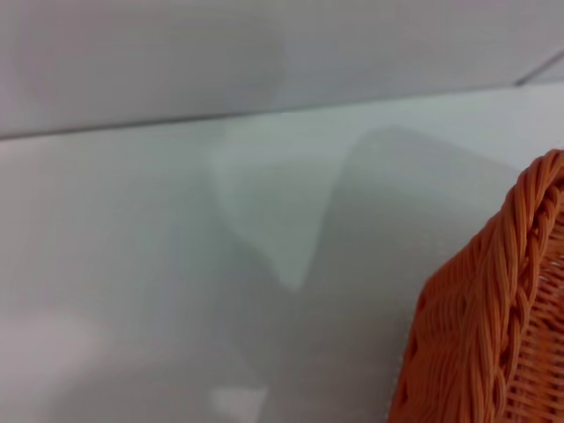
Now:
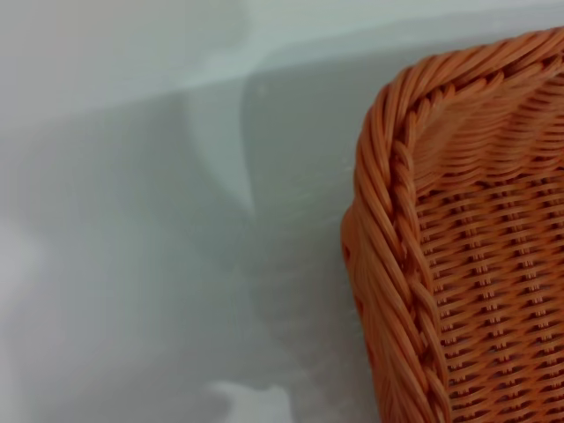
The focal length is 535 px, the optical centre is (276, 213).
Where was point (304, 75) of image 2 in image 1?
[320, 305]
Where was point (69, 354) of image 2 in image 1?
out of view
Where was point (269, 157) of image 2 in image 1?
[280, 383]
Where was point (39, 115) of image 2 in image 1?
[73, 328]
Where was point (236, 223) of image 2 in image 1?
out of view
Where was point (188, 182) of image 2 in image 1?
[200, 404]
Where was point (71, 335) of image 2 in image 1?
out of view
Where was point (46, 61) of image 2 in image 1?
[88, 277]
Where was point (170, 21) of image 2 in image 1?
[204, 248]
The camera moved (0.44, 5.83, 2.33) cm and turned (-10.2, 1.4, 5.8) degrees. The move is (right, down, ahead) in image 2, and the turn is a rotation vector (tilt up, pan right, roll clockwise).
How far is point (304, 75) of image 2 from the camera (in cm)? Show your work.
In image 1: (320, 305)
Lens distortion: small
Without the rotation = (320, 305) rotated by (10.2, -1.4, -5.8) degrees = (310, 205)
Parallax in y = 205 - 75 = 130 px
Pixels from centre = 205 - 213 = -8 px
Depth = (focal length * move down - pixels from centre * move ahead) / parallax = (535 * 5.83 - (-8) * 2.33) / 130 = (3119.05 - (-18.64)) / 130 = 3137.69 / 130 = 24.1 cm
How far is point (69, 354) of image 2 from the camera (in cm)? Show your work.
In image 1: out of view, so can't triangulate
Estimated depth: about 21.5 cm
